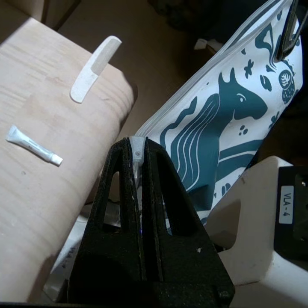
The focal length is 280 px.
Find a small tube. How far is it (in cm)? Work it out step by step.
Position in the image: (33, 146)
Edges: (8, 132), (62, 160)
Size in pixels = sqrt((62 - 8)^2 + (160 - 132)^2) = 61 px
Real size: about 7.2 cm
Distance = focal length * real size / size in pixels = 280 * 7.2 / 61 = 33.0 cm
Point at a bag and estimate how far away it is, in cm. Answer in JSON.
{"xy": [222, 115], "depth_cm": 18.0}
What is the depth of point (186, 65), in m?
1.792
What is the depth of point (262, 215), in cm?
26.6
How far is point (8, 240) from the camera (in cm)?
28.6
